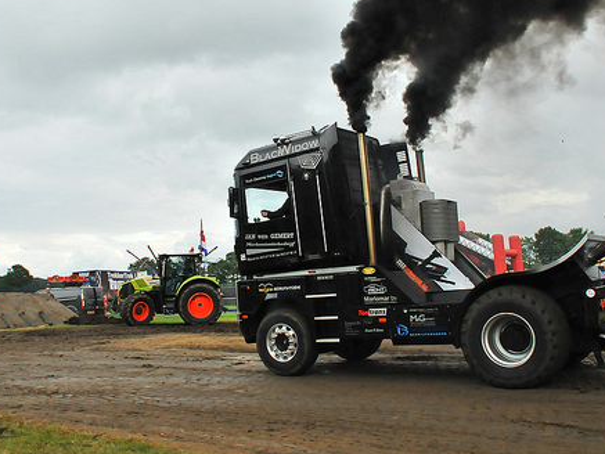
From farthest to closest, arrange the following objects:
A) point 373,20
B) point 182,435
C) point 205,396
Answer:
point 373,20, point 205,396, point 182,435

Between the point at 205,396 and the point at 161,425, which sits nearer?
the point at 161,425

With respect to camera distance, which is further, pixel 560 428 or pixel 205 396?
pixel 205 396

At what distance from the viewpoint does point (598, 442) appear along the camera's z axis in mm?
4791

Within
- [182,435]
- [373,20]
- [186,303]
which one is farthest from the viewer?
[186,303]

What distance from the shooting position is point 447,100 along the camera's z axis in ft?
33.3

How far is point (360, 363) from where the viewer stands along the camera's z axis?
9.83m

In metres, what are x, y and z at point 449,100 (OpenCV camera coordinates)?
(2.49, -2.17, 10.17)

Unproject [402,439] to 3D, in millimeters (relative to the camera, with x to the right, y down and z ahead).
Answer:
(823, 1777, 5052)

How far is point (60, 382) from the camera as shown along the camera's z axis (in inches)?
328

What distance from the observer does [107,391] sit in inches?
297

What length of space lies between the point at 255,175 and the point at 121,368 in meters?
4.06

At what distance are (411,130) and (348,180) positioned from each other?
8.85 ft

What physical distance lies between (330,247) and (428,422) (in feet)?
10.3

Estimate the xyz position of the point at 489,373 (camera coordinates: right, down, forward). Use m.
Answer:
(2.10, 1.65, 6.90)

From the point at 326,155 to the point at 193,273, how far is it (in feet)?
46.7

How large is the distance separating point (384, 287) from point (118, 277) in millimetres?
25065

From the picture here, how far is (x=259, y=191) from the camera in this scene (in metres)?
8.96

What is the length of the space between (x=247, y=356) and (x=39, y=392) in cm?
437

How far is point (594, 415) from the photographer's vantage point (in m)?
5.59

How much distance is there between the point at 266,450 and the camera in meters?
4.71

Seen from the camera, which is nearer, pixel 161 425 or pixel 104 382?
pixel 161 425

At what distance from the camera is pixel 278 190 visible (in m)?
8.73
